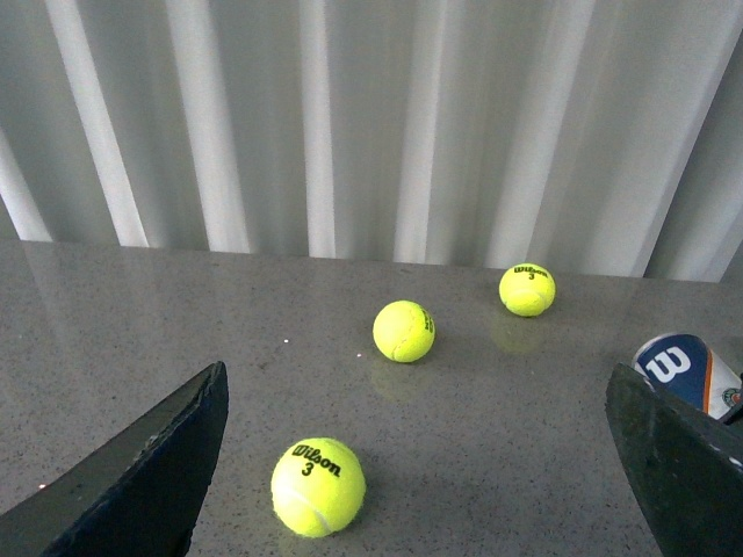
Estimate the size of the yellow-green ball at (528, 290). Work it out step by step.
Physical size: about 6.8 cm
Edges: (499, 290), (555, 290)
Size in the image = 555 - 499 = 56 px
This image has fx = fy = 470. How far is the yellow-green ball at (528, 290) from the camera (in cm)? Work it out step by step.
Depth = focal length * physical size / size in the image = 470 * 6.8 / 56 = 57.1 cm
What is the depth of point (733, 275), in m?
0.714
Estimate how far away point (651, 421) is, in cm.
8.5
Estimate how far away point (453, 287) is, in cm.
66.2
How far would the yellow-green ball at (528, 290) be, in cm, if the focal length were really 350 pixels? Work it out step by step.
Depth = focal length * physical size / size in the image = 350 * 6.8 / 56 = 42.5 cm
